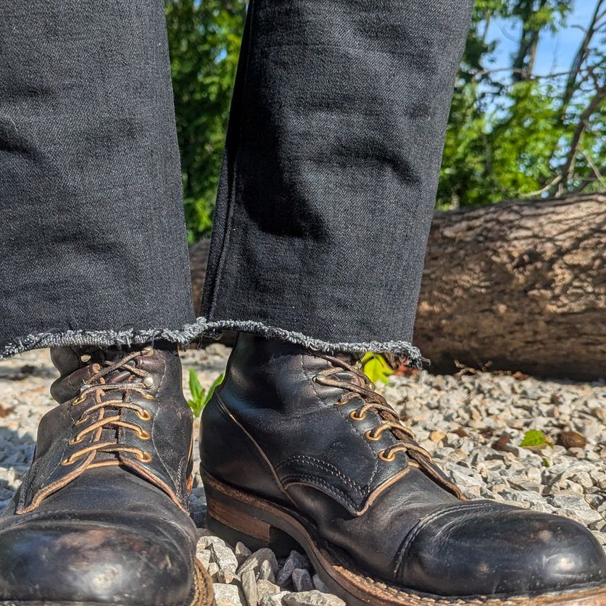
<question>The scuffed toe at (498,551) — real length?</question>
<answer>roughly 3.6 inches</answer>
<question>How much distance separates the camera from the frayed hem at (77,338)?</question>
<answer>roughly 21.6 inches</answer>
